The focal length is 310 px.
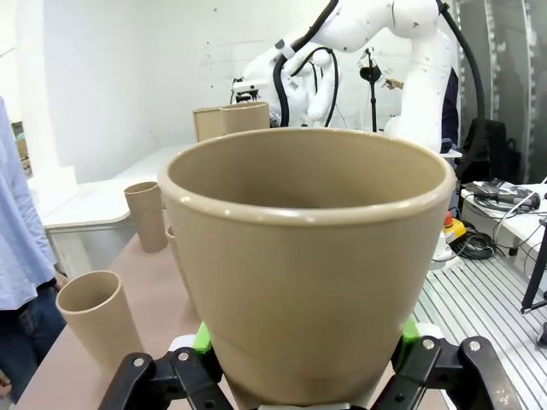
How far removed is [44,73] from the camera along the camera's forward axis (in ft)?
4.48

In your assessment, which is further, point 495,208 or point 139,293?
point 495,208

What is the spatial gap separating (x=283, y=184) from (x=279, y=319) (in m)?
0.07

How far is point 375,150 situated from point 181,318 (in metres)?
0.48

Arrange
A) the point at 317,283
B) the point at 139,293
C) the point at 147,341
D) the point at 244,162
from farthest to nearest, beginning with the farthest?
1. the point at 139,293
2. the point at 147,341
3. the point at 244,162
4. the point at 317,283

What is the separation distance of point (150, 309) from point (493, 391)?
0.56 m

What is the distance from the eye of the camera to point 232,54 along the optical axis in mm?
3014

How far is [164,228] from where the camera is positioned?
743 mm

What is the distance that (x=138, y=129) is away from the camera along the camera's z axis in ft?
9.06

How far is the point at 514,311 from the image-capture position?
1.840ft

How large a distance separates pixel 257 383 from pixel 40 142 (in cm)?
207.9

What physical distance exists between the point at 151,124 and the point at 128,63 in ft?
2.46

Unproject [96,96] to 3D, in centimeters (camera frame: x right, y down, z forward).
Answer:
(-137.1, -87.4, 199.6)

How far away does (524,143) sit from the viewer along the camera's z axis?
94.20 inches

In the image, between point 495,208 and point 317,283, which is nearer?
point 317,283

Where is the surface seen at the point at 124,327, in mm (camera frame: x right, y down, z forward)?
(-175, 136, 314)

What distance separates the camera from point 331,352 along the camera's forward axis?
2.88 inches

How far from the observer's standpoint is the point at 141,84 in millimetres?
2815

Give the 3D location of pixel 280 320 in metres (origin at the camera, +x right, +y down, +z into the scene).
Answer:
(0.001, 0.025, 0.067)

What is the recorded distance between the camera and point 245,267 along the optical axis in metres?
0.06

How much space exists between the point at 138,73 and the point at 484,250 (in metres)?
3.17

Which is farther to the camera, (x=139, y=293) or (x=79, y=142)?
(x=79, y=142)

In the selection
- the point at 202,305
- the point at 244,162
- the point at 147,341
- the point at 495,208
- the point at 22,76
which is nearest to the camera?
the point at 202,305
